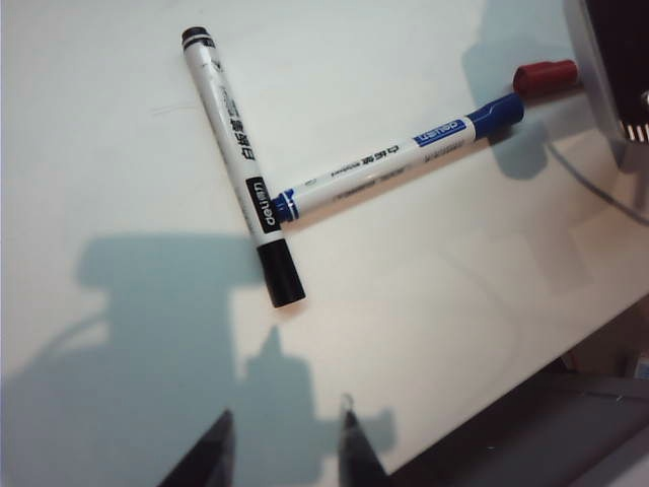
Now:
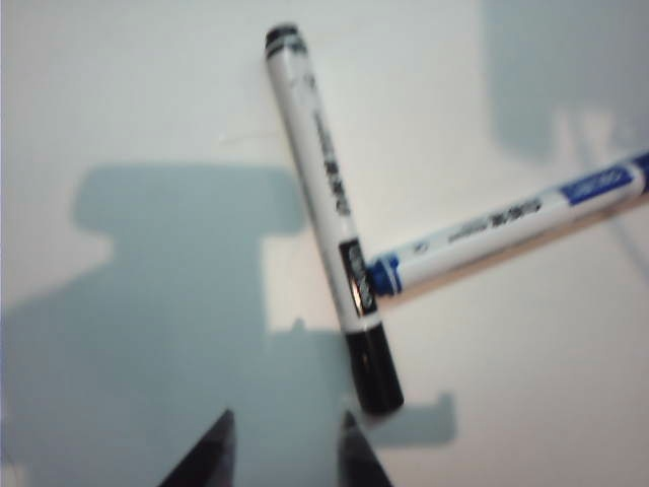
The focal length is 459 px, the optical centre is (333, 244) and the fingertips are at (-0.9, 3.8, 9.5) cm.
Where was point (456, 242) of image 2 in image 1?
[337, 177]
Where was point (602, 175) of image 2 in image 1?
[444, 125]
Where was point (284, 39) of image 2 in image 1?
[196, 36]
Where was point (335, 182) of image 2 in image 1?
[240, 136]
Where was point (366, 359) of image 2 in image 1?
[273, 265]
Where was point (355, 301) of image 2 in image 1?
[261, 222]
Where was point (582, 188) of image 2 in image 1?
[429, 135]
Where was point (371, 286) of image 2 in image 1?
[274, 212]
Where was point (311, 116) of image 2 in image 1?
[219, 89]
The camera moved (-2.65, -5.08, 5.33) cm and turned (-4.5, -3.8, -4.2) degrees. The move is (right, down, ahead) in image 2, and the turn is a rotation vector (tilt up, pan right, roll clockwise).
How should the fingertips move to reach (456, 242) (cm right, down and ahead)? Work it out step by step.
In image 1: (337, 177)
Lens distortion: small
Corrected for the turn = (337, 177) rotated by (4.5, 3.8, 4.2) degrees = (374, 141)
Shift in y = 141 - 242 = -101 px
Pixels from centre = 141 - 244 = -103 px
Depth = (focal length · move down - pixels from centre · move ahead) / shift = (459 · (-5.08) - (-103) · 5.33) / (-101) = (-2331.72 - (-548.99)) / (-101) = -1782.73 / (-101) = 17.7 cm
Right of the camera = (x - centre x) · depth / focal length = (456 - 333) · 17.7 / 459 = 4.7 cm
Down from the camera = (y - centre y) · depth / focal length = (242 - 244) · 17.7 / 459 = -0.1 cm
Offset = (right, down, depth) - fingertips = (4.7, -0.1, 17.7) - (-0.9, 3.8, 9.5) = (5.6, -3.9, 8.2) cm
Between the fingers? no
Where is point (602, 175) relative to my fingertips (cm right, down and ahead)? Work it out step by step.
In image 1: (444, 125)
Lens distortion: small
Corrected for the turn = (444, 125) rotated by (4.5, 3.8, 4.2) degrees = (490, 93)
Shift in x = 490 - 602 = -112 px
Pixels from centre = 490 - 333 = 157 px
Depth = (focal length · move right - pixels from centre · move ahead) / shift = (459 · (-2.65) - 157 · 5.33) / (-112) = (-1216.35 - 836.81) / (-112) = -2053.16 / (-112) = 18.3 cm
Right of the camera = (x - centre x) · depth / focal length = (602 - 333) · 18.3 / 459 = 10.7 cm
Down from the camera = (y - centre y) · depth / focal length = (175 - 244) · 18.3 / 459 = -2.8 cm
Offset = (right, down, depth) - fingertips = (10.7, -2.8, 18.3) - (-0.9, 3.8, 9.5) = (11.6, -6.6, 8.8) cm
Between the fingers? no
